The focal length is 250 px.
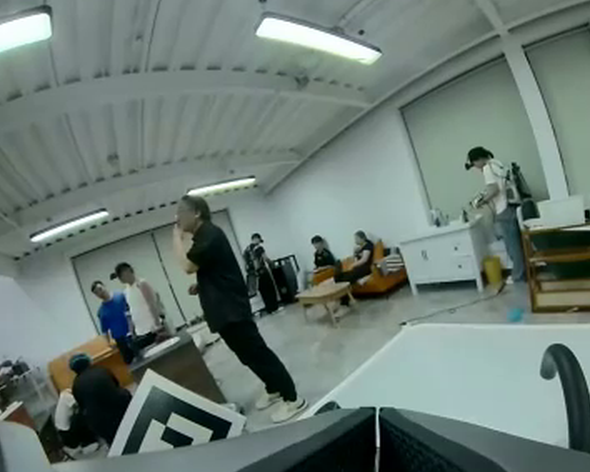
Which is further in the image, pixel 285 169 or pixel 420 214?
pixel 285 169

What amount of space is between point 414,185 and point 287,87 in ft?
6.445

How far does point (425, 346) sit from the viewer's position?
857mm

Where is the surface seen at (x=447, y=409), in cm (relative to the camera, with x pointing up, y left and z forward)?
(-70.2, -57.3, 73.2)

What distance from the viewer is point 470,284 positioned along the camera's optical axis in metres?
2.391

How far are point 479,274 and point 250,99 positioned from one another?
3.179 meters

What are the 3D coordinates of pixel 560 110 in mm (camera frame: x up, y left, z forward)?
(1493, -2523, 1578)

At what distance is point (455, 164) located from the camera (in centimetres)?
270.2

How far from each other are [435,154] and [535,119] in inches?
51.18

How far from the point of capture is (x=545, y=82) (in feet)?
5.399

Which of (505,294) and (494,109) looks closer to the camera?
(505,294)

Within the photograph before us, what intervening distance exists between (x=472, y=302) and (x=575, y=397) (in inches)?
95.22

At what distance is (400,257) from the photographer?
328.7 cm

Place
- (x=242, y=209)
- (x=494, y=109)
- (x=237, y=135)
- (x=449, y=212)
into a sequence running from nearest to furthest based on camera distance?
1. (x=494, y=109)
2. (x=449, y=212)
3. (x=237, y=135)
4. (x=242, y=209)

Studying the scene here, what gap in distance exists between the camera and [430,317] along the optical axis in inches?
80.74

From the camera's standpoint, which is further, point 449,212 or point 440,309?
point 449,212

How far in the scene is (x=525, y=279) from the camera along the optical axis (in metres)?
1.840

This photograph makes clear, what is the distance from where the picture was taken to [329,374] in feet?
6.094

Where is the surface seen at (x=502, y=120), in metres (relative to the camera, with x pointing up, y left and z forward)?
(1.438, -2.174, 2.137)

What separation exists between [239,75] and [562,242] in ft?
10.400

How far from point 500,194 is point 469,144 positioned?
38.18 inches

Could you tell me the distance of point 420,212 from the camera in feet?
10.286

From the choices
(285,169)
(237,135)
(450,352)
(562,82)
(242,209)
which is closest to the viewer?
(450,352)
